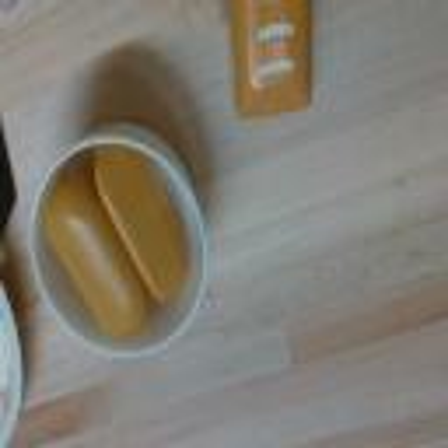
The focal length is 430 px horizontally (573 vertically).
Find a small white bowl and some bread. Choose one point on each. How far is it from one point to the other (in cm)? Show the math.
Small white bowl: pixel (190, 264), depth ≈ 29.6 cm
Bread: pixel (271, 54), depth ≈ 24.7 cm
Offset across the image ≈ 10.6 cm
Depth offset = 29.6 − 24.7 = 4.9 cm
Total distance = √(offset across the image² + depth offset²) = √(10.6² + 4.9²) = 11.7 cm
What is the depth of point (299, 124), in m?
0.291
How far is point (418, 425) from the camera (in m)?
0.400
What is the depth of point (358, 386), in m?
0.381
